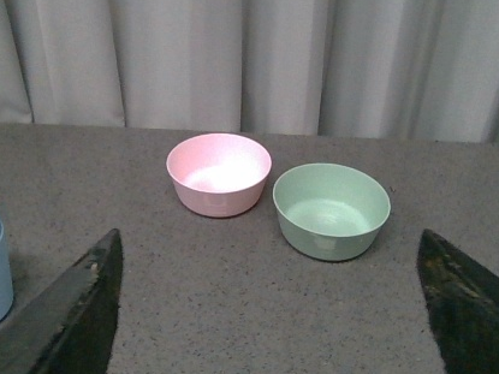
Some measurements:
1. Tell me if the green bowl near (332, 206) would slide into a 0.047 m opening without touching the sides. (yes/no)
no
